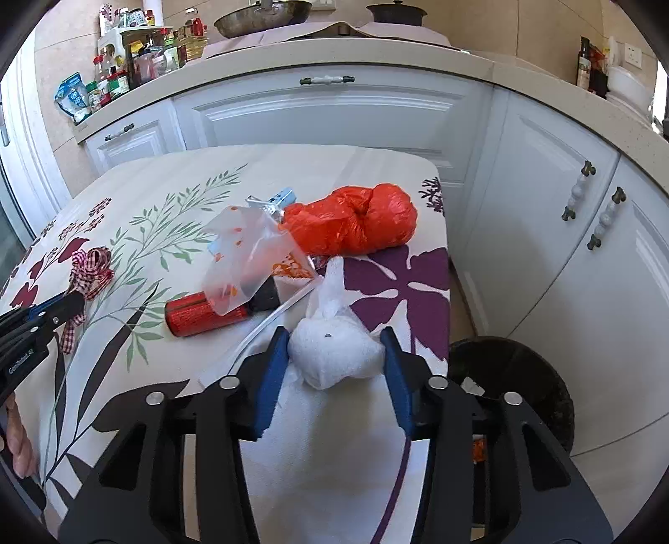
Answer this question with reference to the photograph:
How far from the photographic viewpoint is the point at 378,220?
0.523ft

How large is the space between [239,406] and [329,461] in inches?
2.29

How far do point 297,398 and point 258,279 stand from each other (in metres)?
0.063

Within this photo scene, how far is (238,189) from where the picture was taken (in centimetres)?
26.2

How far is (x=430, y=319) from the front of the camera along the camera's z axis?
0.144 meters

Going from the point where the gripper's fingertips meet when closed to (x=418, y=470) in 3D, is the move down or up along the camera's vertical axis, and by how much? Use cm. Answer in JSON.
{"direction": "down", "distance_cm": 5.6}

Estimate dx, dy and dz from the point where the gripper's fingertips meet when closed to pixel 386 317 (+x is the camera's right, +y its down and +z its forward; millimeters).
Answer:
(28, -9, 17)

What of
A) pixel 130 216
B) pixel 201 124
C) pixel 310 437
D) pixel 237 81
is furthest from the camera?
pixel 201 124

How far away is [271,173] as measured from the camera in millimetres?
283

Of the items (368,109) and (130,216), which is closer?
(130,216)

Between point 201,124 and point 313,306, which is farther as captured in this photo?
point 201,124

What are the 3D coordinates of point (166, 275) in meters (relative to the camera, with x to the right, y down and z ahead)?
(-0.136, 0.004, 0.177)

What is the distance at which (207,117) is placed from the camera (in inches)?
19.66

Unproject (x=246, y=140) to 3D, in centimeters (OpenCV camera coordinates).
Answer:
(-22.0, -32.0, 55.5)

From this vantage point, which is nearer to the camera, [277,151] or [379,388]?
[379,388]

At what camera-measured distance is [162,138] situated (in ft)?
1.657

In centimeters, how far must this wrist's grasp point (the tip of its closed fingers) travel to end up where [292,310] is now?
3.3

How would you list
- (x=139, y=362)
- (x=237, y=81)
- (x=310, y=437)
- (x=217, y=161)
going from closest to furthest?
(x=310, y=437), (x=139, y=362), (x=217, y=161), (x=237, y=81)

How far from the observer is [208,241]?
0.202 meters

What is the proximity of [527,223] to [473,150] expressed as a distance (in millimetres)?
265

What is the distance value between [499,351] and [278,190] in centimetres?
36.5

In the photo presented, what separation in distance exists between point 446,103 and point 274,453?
2.267 ft

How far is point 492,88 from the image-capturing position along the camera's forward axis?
432 millimetres

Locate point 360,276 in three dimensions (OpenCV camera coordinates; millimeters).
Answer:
(17, 4, 168)

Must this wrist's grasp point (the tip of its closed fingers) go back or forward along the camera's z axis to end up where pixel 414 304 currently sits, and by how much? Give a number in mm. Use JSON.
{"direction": "forward", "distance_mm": 22}

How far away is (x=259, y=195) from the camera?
249 millimetres

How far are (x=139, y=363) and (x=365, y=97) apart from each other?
61.2 centimetres
